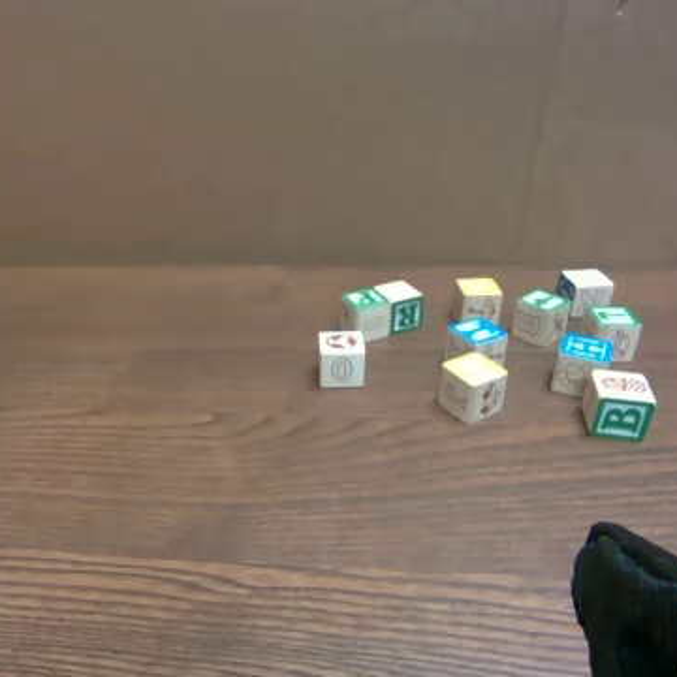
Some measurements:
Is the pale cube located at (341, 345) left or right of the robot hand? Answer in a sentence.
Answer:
Horizontally, the pale cube located at (341, 345) is offset from the gripper to the right.
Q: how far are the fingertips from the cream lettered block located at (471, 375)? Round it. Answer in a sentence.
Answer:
The cream lettered block located at (471, 375) is located 12 inches from the end effector's fingertips.
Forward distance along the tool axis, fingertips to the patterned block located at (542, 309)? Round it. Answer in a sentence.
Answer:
The forward distance from the fingertips along the gripper's pointing direction to the patterned block located at (542, 309) is 14 inches.
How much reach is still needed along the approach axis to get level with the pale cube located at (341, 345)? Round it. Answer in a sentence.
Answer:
In the pointing direction, the distance still to close between the jaws and the pale cube located at (341, 345) is 12 inches.
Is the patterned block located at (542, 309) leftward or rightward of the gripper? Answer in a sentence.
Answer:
Compared with the jaws, the patterned block located at (542, 309) is off to the right.
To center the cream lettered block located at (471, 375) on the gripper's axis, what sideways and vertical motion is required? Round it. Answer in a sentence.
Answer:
The in-plane displacement from the gripper axis to the cream lettered block located at (471, 375) amounts to 5 inches to the right and 5 inches down.
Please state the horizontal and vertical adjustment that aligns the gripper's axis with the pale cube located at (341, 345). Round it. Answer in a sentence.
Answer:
In gripper coordinates, pointing the fingers straight at the pale cube located at (341, 345) calls for a shift of 2 inches to the right and 5 inches down.
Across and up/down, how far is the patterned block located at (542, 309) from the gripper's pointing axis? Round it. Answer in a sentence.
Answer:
Aligning the claw with the patterned block located at (542, 309) in the end effector's frame takes 8 inches to the right and 4 inches down.
